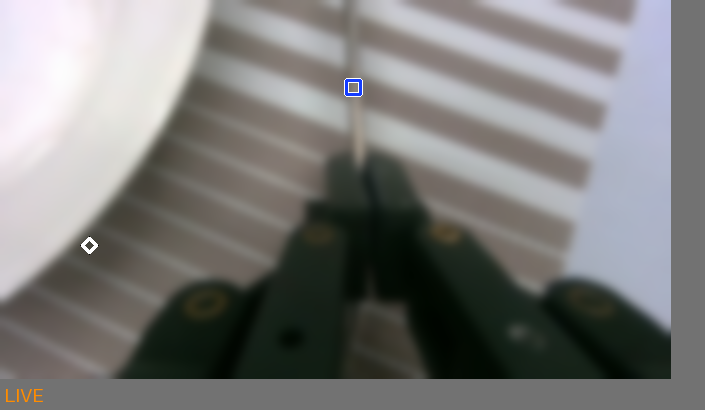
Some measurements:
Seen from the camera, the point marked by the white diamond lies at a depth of 11.5 cm.
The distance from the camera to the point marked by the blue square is 12.0 cm.
